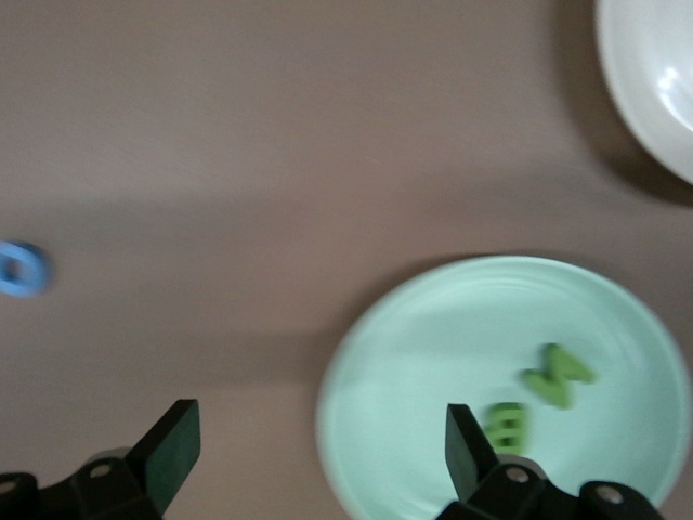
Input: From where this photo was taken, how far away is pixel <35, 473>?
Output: 27.0cm
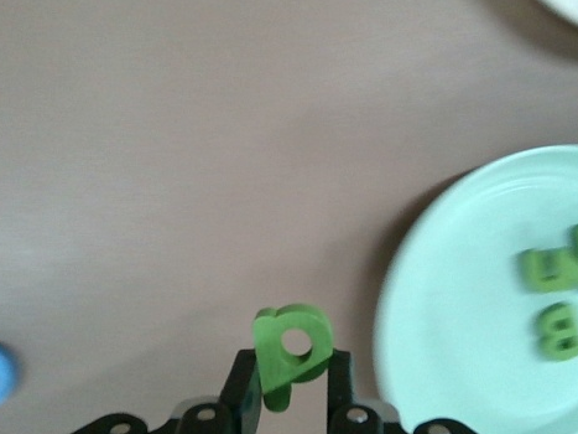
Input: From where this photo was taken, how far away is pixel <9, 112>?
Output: 24.7cm
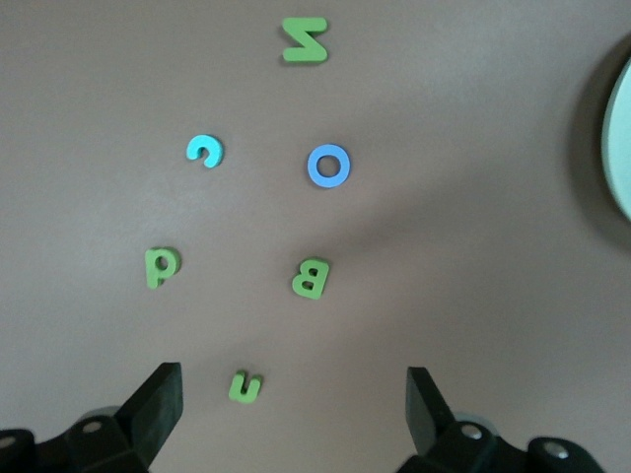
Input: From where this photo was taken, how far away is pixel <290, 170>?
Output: 30.0cm
